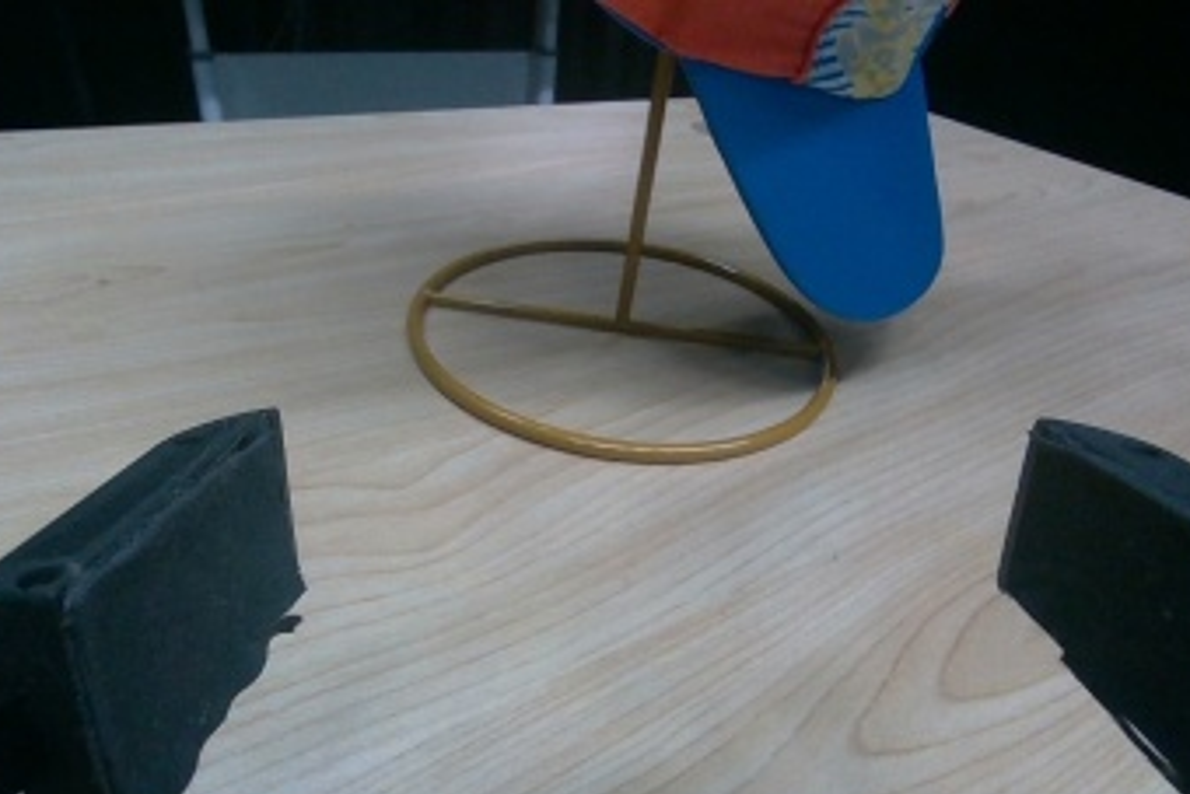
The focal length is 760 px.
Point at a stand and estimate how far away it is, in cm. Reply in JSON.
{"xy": [810, 348], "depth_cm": 28.9}
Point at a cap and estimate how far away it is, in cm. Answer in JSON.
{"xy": [803, 64], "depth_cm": 20.6}
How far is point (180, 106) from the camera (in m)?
1.50
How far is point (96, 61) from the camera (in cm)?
133.6
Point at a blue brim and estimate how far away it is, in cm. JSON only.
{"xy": [827, 155], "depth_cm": 22.5}
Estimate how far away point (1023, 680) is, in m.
0.17
